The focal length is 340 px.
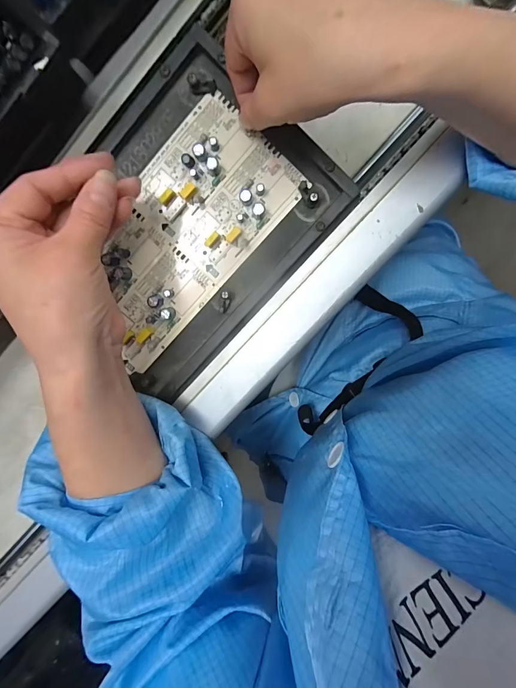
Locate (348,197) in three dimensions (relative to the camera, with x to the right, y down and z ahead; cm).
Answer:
(6.9, -11.1, 25.9)

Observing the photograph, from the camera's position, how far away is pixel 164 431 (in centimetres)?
25.1

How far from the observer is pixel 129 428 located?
230mm

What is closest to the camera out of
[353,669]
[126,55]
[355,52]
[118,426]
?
[353,669]

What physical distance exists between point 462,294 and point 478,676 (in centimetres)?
38.2

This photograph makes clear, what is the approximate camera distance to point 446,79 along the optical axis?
16.6cm

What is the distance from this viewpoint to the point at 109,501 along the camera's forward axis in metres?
0.226

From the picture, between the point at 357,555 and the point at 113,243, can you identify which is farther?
the point at 113,243

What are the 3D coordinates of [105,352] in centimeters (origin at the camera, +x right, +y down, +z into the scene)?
(-9.1, 0.5, 20.4)

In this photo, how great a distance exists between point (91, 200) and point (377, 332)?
1.055ft

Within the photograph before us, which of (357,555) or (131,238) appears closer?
(357,555)

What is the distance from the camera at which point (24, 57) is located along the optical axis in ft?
0.662

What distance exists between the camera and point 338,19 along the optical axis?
160 millimetres

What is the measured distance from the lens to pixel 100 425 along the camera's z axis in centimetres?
21.1

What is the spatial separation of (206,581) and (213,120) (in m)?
0.335

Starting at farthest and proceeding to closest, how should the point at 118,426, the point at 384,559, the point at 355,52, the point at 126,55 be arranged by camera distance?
the point at 126,55 > the point at 118,426 > the point at 384,559 > the point at 355,52

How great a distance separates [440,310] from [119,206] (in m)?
0.345

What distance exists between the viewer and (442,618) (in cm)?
16.2

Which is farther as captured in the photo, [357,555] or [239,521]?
[239,521]

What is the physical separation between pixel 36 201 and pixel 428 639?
11.45 inches

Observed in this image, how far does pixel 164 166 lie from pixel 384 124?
22.8 centimetres

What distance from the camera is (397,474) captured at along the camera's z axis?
19.3cm

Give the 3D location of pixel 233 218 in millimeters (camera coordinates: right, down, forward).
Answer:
(-19, -100, 272)
